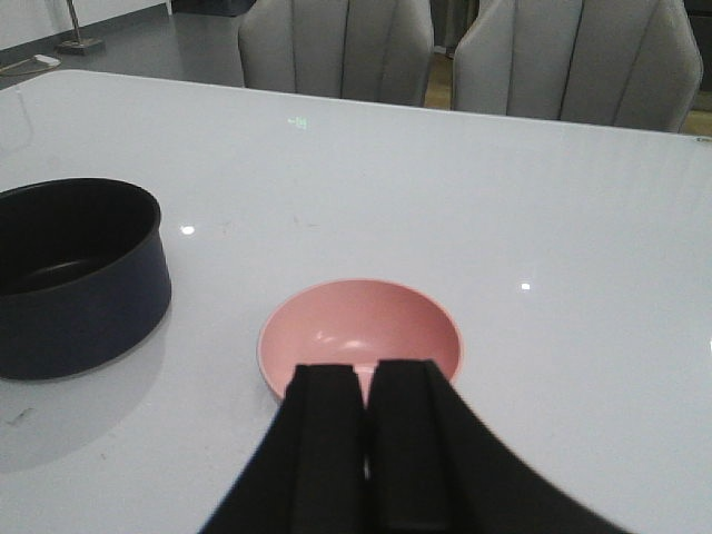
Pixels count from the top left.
**In this photo, does point (708, 494) lie less than 30 inches from the point the shot was taken from?**
Yes

**In this photo, does point (254, 306) lie less than 30 inches from the point the shot was taken from?**
Yes

**In this photo, does point (594, 48) lie less than 95 inches from the point the shot was taken from?**
Yes

**In this photo, does point (541, 466) lie less than 5.9 inches from the point the shot was taken from?**
No

